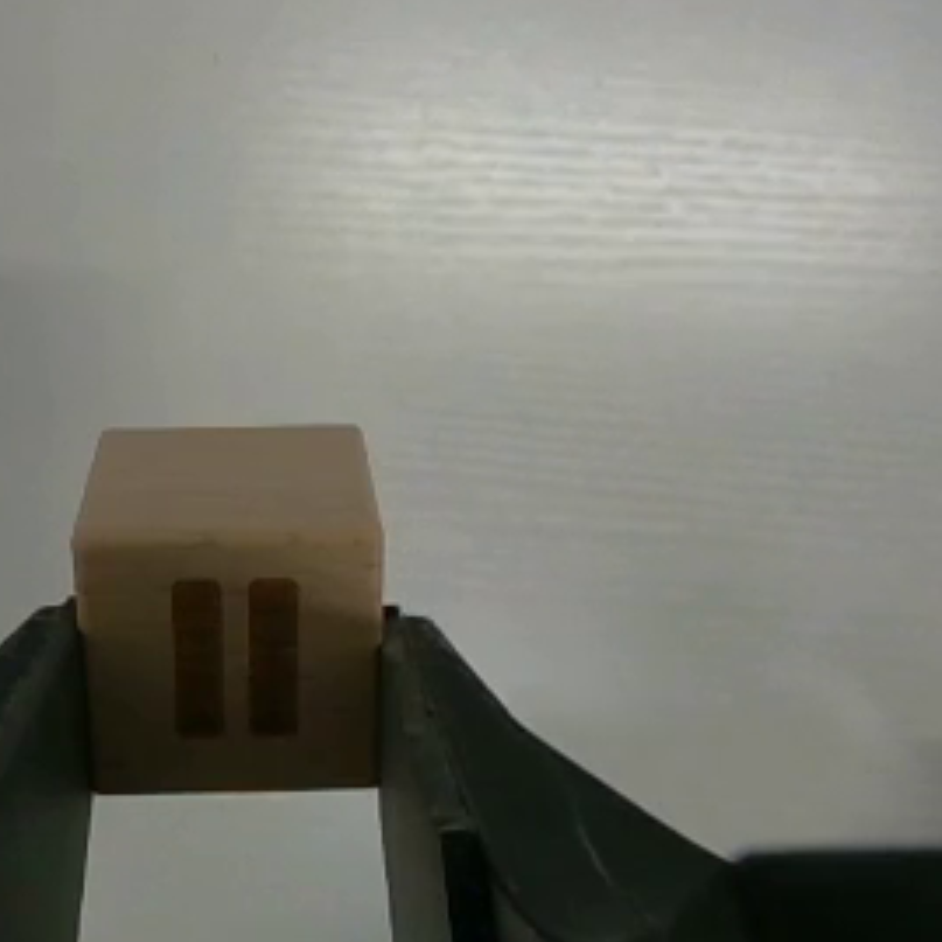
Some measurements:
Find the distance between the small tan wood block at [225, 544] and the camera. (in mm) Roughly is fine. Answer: Approximately 133 mm.
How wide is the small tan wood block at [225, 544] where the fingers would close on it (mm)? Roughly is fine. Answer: Approximately 30 mm.
